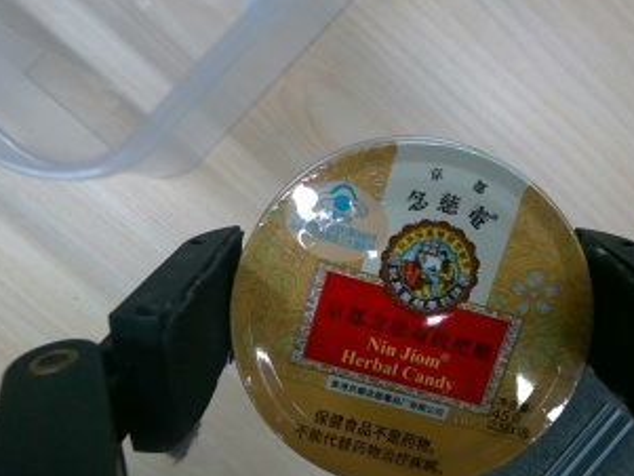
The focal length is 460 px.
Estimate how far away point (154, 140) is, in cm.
24.0
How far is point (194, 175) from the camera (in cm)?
24.4
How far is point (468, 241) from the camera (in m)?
0.082
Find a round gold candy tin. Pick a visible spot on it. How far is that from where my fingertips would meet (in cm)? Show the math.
Where the fingertips would meet: pixel (401, 253), depth ≈ 11.2 cm
Round gold candy tin: pixel (411, 316), depth ≈ 8.2 cm
Ahead = object depth - fingertip depth = 8.2 - 11.2 = -3.0 cm
Right of the fingertips ≈ -0.1 cm
Down from the fingertips ≈ 1.0 cm
Straight-line distance = sqrt(ahead^2 + right^2 + down^2) = sqrt((-3.0)^2 + (-0.1)^2 + 1.0^2) = 3.2 cm
